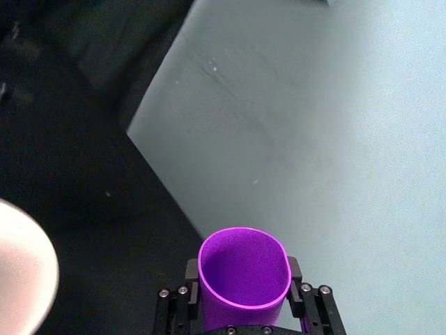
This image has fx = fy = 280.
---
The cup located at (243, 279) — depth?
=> 6.6 in
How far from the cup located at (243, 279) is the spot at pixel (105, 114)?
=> 19.9 in
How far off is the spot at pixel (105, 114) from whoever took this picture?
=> 22.3 in
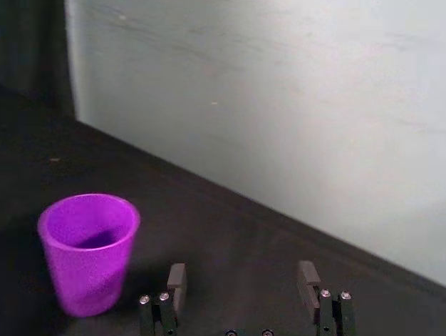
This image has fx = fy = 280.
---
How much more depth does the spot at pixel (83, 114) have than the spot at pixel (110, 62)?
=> 5.0 in
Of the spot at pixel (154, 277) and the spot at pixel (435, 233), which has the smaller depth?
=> the spot at pixel (154, 277)
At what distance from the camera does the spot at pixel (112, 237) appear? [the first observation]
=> 14.2 in
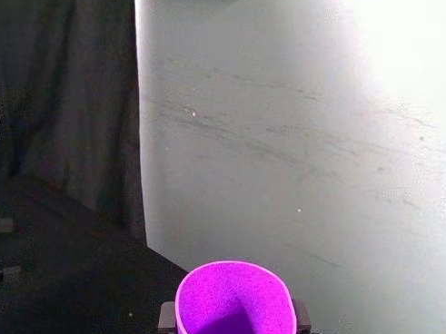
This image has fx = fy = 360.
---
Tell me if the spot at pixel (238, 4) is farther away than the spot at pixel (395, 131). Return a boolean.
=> true
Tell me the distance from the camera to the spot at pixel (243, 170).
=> 33.5 in
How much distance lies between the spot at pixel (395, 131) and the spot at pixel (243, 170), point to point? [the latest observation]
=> 13.3 in
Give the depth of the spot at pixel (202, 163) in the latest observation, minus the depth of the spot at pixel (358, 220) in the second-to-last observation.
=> 9.1 in
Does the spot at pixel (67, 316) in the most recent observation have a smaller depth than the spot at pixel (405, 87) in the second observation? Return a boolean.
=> true
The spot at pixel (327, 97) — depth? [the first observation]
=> 25.8 in
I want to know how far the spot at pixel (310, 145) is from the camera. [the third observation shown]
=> 29.0 in
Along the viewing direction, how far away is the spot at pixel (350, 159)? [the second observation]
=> 25.6 in
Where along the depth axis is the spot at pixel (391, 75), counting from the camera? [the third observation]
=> 24.5 in
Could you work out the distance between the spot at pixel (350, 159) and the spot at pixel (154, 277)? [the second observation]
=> 20.8 in
